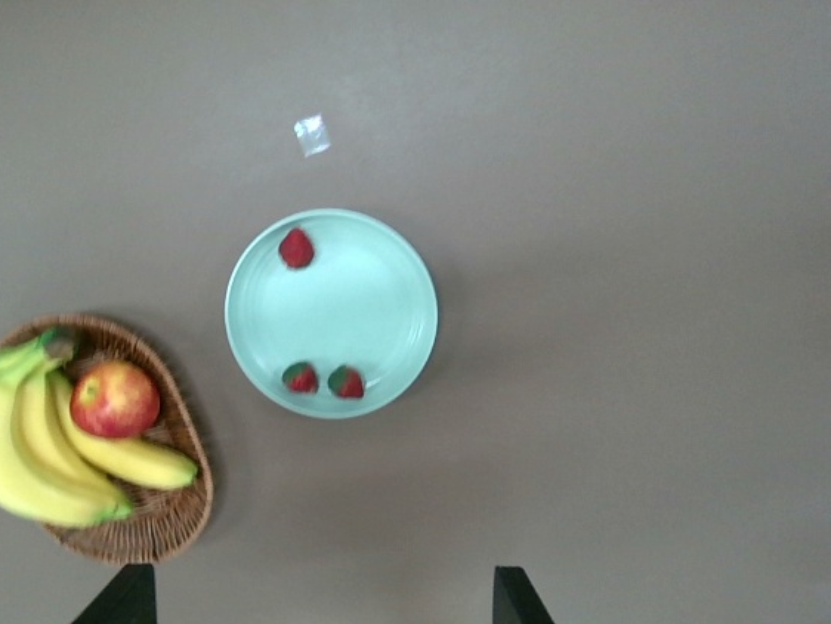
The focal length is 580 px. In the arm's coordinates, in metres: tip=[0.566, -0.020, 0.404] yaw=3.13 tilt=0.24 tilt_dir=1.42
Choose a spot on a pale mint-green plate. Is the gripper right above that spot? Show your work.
Pale mint-green plate: at (360, 309)
Going straight down, the gripper lands at: (364, 291)
Offset right in the image ≈ -0.005 m
Offset up in the image ≈ -0.018 m
Image right, in the arm's axes = (cos(yaw), sin(yaw)) = (cos(3.13), sin(3.13)) = (-1.000, 0.012)
Image up, in the arm's axes = (-sin(yaw), cos(yaw)) = (-0.012, -1.000)
Move = offset right × image right + offset up × image up = -0.005 × (-1.000, 0.012) + (-0.018) × (-0.012, -1.000) = (0.005, 0.018) m
New position = tip + move = (0.566, -0.020) + (0.005, 0.018) = (0.571, -0.002) m
Length of the move = √(0.005² + 0.018²) = 0.019 m
Lined up (within 0.02 m)? 0.019 < 0.02, so yes
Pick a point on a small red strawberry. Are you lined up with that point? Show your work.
Small red strawberry: at (296, 250)
Going straight down, the gripper lands at: (364, 291)
Offset right in the image ≈ -0.060 m
Offset up in the image ≈ 0.043 m
Image right, in the arm's axes = (cos(yaw), sin(yaw)) = (cos(3.13), sin(3.13)) = (-1.000, 0.012)
Image up, in the arm's axes = (-sin(yaw), cos(yaw)) = (-0.012, -1.000)
Move = offset right × image right + offset up × image up = -0.060 × (-1.000, 0.012) + 0.043 × (-0.012, -1.000) = (0.059, -0.044) m
New position = tip + move = (0.566, -0.020) + (0.059, -0.044) = (0.625, -0.064) m
Length of the move = √(0.059² + (-0.044)²) = 0.074 m
Lined up (within 0.02 m)? 0.074 ≥ 0.02, so no
